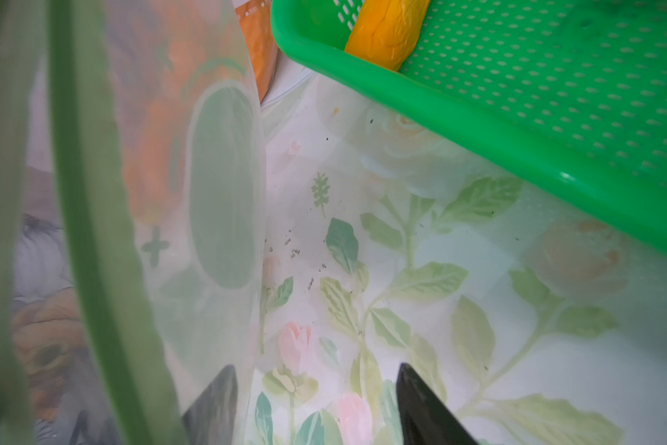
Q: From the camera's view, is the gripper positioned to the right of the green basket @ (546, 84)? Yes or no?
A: no
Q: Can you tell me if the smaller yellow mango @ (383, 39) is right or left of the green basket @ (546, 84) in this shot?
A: left
